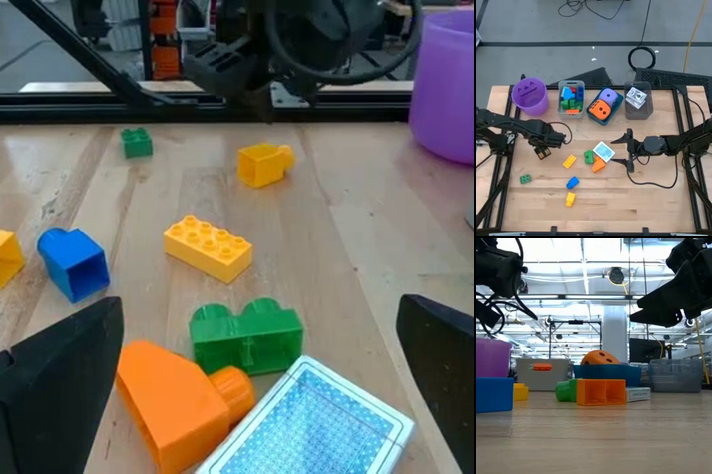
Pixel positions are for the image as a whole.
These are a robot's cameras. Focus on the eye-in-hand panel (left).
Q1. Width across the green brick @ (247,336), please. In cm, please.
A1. Around 3.9 centimetres.

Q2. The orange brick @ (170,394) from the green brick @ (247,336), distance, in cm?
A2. Around 5.4 centimetres.

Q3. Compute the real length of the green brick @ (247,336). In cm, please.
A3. Around 6.3 centimetres.

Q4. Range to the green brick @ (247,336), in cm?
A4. Around 23.8 centimetres.

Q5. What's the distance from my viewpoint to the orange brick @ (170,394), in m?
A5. Around 0.208 metres.

